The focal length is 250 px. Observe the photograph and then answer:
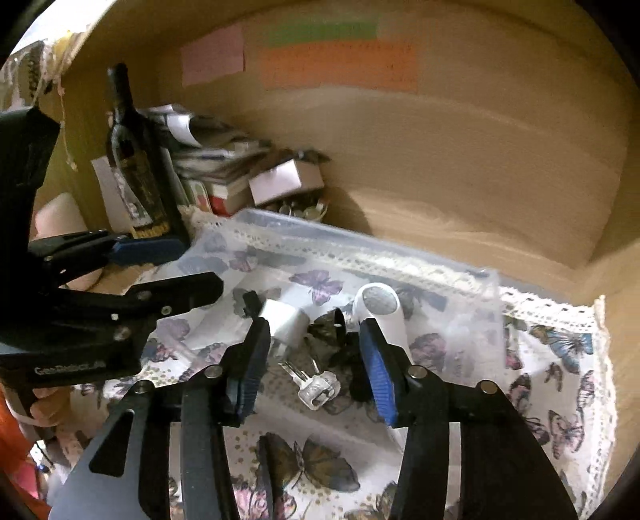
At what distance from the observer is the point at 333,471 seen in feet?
0.413

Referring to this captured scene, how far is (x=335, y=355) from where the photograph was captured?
0.189 m

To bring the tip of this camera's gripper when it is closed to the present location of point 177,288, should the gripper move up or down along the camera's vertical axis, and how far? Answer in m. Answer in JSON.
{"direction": "up", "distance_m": 0.025}

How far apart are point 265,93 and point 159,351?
0.346 meters

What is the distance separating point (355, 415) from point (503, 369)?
0.489 feet

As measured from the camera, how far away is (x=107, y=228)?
32.5cm

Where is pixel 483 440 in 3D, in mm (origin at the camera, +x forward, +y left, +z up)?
(43, -47, -49)

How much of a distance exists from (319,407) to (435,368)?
10.4cm

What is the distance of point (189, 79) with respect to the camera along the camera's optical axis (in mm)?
297

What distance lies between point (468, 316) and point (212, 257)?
306mm

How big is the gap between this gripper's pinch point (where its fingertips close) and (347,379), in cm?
7.9

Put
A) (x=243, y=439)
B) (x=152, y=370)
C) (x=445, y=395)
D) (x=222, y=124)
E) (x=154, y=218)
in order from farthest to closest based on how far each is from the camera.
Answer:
(x=222, y=124) > (x=154, y=218) > (x=152, y=370) > (x=243, y=439) > (x=445, y=395)

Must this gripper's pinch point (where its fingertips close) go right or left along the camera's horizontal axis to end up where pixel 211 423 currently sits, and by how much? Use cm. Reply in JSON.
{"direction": "left", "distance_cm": 2.8}

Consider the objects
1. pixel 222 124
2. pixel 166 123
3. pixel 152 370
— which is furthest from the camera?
pixel 222 124

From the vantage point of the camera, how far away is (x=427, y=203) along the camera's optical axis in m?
0.287

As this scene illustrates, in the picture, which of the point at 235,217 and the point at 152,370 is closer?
the point at 152,370

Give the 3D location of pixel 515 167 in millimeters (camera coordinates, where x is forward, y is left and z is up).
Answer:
(199, -236, 115)

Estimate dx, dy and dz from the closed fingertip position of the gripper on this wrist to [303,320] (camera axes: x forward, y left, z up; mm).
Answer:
(64, 9, -7)

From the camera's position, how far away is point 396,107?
0.758 ft

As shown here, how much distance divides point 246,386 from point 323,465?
11.7cm

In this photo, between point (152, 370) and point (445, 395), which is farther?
point (152, 370)

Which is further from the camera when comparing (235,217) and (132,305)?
(235,217)

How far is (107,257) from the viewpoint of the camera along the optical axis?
12.3cm

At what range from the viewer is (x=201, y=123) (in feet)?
0.825

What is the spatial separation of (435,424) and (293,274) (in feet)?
0.782

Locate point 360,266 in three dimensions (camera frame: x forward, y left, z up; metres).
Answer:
(0.282, -0.054, -0.001)

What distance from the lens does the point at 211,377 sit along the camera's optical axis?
72 millimetres
